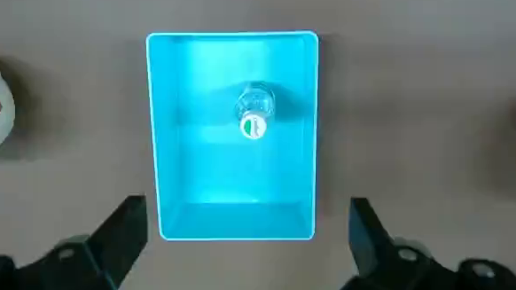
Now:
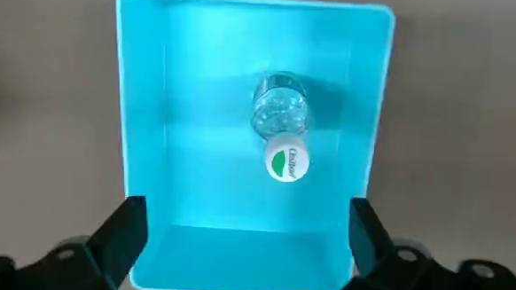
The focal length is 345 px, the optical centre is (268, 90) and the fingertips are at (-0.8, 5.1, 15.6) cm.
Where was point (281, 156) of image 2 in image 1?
[249, 123]
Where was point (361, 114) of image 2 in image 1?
[304, 106]
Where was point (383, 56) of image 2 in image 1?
[314, 65]
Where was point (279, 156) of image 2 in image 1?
[248, 123]
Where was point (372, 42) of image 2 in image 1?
[307, 55]
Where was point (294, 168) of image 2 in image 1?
[257, 129]
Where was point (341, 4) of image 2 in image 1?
[285, 32]
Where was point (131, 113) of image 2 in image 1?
[157, 120]
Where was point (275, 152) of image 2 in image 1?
[245, 121]
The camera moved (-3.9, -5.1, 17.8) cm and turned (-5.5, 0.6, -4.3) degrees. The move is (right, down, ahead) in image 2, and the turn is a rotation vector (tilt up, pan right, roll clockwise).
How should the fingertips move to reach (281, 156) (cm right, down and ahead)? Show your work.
Match in image 1: (249, 123)
Lens distortion: small
Corrected for the turn = (249, 123) rotated by (5.5, -0.6, 4.3) degrees = (244, 88)
Parallax in y = 88 - 156 = -68 px
Pixels from centre = 88 - 90 = -2 px
Depth = (focal length * move down - pixels from centre * move ahead) / parallax = (345 * (-5.1) - (-2) * 17.8) / (-68) = (-1759.5 - (-35.6)) / (-68) = -1723.9 / (-68) = 25.4 cm
Right of the camera = (x - centre x) * depth / focal length = (281 - 268) * 25.4 / 345 = 1.0 cm
Down from the camera = (y - centre y) * depth / focal length = (156 - 90) * 25.4 / 345 = 4.9 cm
Offset = (right, down, depth) - fingertips = (1.0, 4.9, 25.4) - (-0.8, 5.1, 15.6) = (1.8, -0.2, 9.8) cm
Between the fingers? no
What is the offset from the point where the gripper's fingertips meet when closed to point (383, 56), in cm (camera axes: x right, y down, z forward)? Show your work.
Match in image 1: (314, 65)
Lens distortion: small
Corrected for the turn = (314, 65) rotated by (5.5, -0.6, 4.3) degrees = (314, 35)
Parallax in x = 314 - 383 = -69 px
Pixels from centre = 314 - 268 = 46 px
Depth = (focal length * move right - pixels from centre * move ahead) / parallax = (345 * (-3.9) - 46 * 17.8) / (-69) = (-1345.5 - 818.8) / (-69) = -2164.3 / (-69) = 31.4 cm
Right of the camera = (x - centre x) * depth / focal length = (383 - 268) * 31.4 / 345 = 10.5 cm
Down from the camera = (y - centre y) * depth / focal length = (56 - 90) * 31.4 / 345 = -3.1 cm
Offset = (right, down, depth) - fingertips = (10.5, -3.1, 31.4) - (-0.8, 5.1, 15.6) = (11.3, -8.2, 15.8) cm
Between the fingers? no
